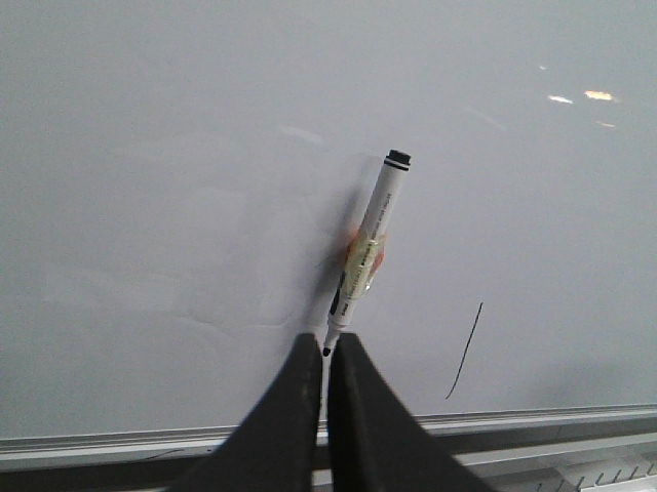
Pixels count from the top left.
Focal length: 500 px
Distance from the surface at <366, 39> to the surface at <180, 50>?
3.8 inches.

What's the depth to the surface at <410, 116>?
11.7 inches.

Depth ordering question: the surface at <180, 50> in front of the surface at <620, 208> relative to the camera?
Yes.

